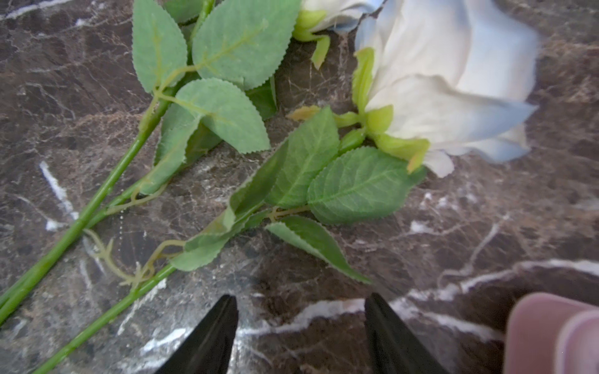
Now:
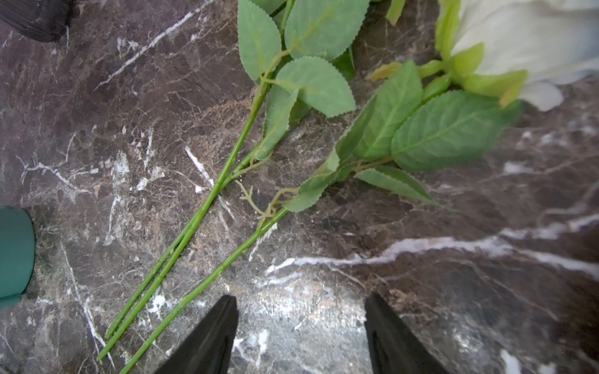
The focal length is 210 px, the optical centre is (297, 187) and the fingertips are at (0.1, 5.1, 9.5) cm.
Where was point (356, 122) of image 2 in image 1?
[264, 167]
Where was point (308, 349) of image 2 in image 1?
out of view
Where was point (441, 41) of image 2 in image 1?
[357, 95]
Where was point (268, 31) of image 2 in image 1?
[172, 38]
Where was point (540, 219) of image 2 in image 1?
[440, 280]
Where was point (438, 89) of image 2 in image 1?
[354, 142]
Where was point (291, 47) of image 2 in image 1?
[199, 64]
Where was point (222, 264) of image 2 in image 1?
[73, 341]
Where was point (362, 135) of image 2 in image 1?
[275, 180]
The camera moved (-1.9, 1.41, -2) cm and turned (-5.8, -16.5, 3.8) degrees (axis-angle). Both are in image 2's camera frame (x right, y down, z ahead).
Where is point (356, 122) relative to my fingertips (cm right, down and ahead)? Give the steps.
In image 1: (264, 167)
Lens distortion: small
Without the rotation = (264, 167) rotated by (5.8, 16.5, -3.8) degrees = (323, 146)
Parallax in x = 323 - 356 = -33 px
Pixels from centre = 323 - 297 = 26 px
Depth = (focal length * move right - pixels from centre * move ahead) / parallax = (210 * (-1.9) - 26 * (-2)) / (-33) = (-399 - (-52)) / (-33) = -347 / (-33) = 10.5 cm
Right of the camera ~ 3.0 cm
Down from the camera ~ -3.0 cm
Offset = (right, down, depth) - fingertips = (3.0, -3.0, 10.5) - (0.1, 5.1, 9.5) = (2.9, -8.1, 1.0) cm
Between the fingers? no
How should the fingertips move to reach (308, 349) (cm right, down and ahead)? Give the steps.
In image 1: out of view, so can't triangulate
Depth ~ 14.7 cm
Right of the camera ~ 0.8 cm
Down from the camera ~ 10.6 cm
Offset = (right, down, depth) - fingertips = (0.8, 10.6, 14.7) - (0.1, 5.1, 9.5) = (0.7, 5.5, 5.2) cm
Between the fingers? no
